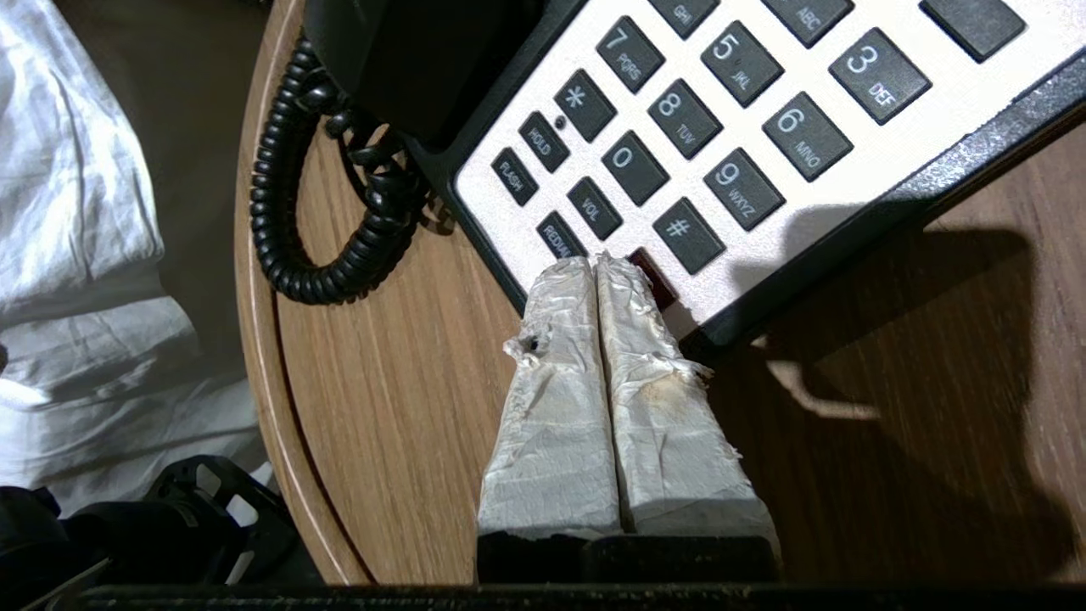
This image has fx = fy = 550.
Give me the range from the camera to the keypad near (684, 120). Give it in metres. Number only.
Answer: 0.118
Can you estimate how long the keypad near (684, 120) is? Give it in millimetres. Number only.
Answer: 15
